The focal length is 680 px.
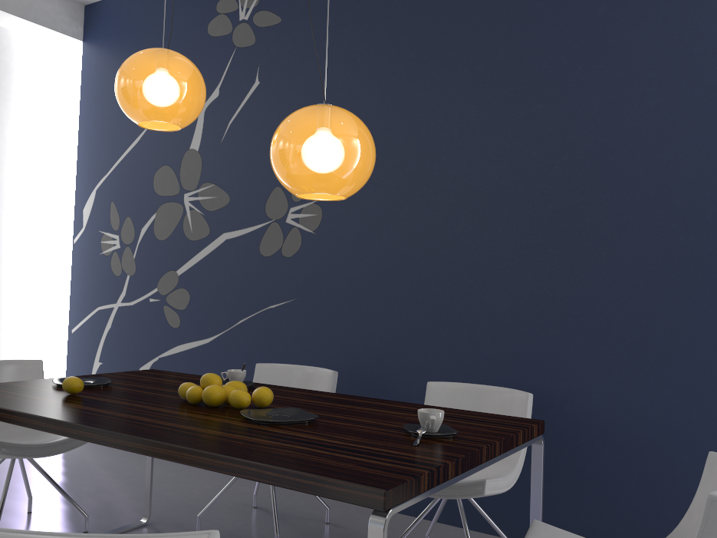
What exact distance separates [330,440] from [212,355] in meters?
2.81

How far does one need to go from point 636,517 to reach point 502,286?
124 centimetres

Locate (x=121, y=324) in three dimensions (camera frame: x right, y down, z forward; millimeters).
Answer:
(-1791, 417, 5118)

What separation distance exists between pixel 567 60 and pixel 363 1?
4.40 ft

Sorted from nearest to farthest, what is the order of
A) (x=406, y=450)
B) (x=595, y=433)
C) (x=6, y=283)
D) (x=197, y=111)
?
(x=406, y=450), (x=197, y=111), (x=595, y=433), (x=6, y=283)

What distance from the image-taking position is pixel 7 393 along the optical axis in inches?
101

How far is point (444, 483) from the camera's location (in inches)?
67.5

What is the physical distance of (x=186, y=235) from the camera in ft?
15.7

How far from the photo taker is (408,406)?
261 centimetres

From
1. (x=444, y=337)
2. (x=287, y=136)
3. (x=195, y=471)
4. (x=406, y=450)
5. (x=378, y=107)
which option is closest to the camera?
(x=406, y=450)

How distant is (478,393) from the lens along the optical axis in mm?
3166

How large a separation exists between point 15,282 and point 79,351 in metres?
0.75

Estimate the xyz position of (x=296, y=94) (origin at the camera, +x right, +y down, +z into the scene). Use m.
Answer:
(-0.40, -1.11, 4.33)

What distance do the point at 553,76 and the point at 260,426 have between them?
7.74 feet

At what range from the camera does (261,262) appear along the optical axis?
441 centimetres

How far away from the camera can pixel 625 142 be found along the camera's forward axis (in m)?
3.24

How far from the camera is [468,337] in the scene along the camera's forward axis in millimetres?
3614

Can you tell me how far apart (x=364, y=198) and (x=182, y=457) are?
245cm

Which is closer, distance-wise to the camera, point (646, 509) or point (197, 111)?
point (197, 111)

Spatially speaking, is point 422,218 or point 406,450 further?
point 422,218

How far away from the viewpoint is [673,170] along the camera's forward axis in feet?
10.2

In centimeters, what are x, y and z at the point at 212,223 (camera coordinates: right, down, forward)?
(-101, -31, 466)
